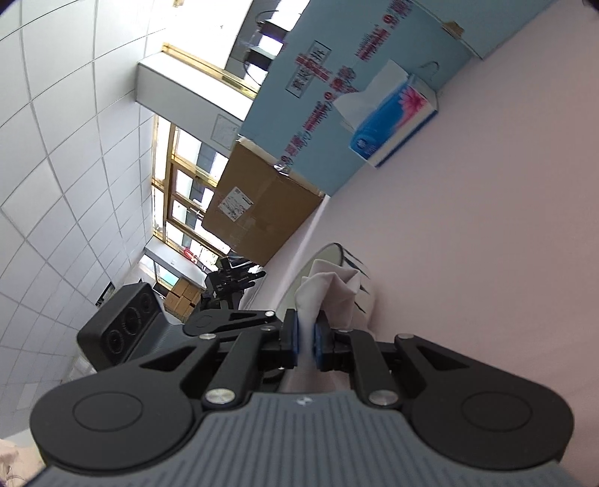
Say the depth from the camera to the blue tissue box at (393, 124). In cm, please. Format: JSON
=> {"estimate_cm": 36.2}
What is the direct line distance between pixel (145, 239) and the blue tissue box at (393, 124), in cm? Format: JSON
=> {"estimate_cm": 517.3}
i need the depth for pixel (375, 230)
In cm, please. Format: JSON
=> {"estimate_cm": 30.6}
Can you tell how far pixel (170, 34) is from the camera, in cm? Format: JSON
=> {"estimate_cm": 183.1}
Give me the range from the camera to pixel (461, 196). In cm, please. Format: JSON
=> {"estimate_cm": 18.9}
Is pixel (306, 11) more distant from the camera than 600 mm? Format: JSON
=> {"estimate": false}
